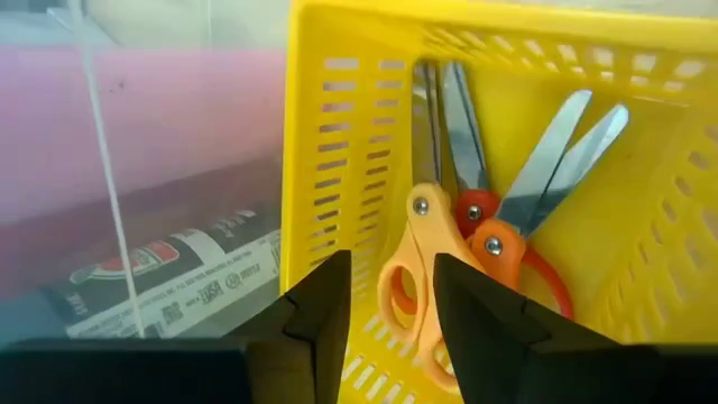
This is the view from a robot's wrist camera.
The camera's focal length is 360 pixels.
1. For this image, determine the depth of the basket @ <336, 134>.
12.7 centimeters
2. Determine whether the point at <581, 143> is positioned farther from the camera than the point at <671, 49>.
yes
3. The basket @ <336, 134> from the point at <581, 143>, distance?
7.8 centimeters
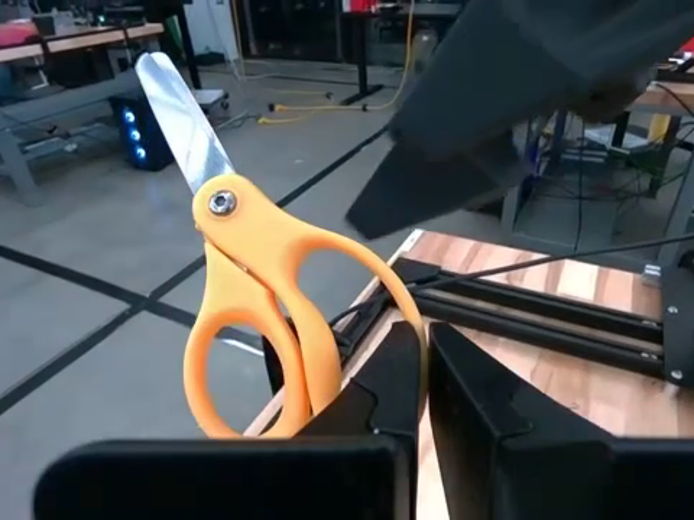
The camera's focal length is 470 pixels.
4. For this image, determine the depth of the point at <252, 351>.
178.3 centimeters
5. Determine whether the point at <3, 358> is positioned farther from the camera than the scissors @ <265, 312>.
yes
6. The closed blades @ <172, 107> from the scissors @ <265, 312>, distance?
6.4 centimeters
